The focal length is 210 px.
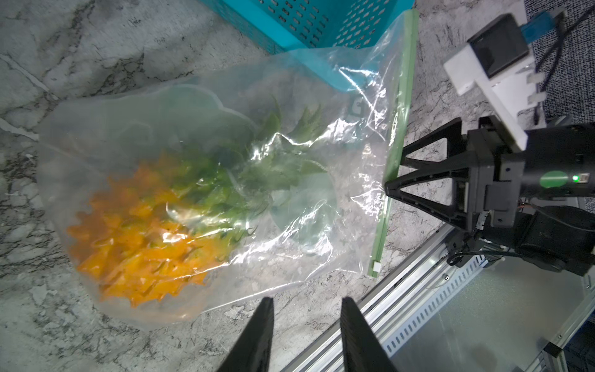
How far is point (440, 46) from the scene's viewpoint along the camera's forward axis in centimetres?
32.9

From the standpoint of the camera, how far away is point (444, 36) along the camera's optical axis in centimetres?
32.8

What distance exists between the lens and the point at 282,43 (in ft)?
0.52

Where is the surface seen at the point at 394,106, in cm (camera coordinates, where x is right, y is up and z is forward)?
(7.7, 6.6, 17.6)

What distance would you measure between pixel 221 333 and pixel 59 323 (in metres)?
0.17

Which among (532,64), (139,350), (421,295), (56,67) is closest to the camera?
(532,64)

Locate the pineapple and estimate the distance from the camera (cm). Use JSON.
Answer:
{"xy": [138, 244], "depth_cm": 15.7}

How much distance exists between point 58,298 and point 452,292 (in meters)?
0.60

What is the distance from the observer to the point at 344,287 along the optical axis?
0.34 m

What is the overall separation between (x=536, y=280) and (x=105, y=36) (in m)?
0.90

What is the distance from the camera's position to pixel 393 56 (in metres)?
0.17

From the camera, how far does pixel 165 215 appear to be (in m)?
0.16

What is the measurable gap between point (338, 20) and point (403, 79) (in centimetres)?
15.1

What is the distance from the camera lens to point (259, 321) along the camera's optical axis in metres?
0.08

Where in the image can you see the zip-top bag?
(321,96)

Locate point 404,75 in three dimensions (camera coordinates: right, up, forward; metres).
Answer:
(0.082, 0.087, 0.169)

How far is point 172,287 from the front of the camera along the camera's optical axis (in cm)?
17.6

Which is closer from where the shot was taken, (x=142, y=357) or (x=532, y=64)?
(x=532, y=64)

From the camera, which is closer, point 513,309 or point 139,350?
point 139,350
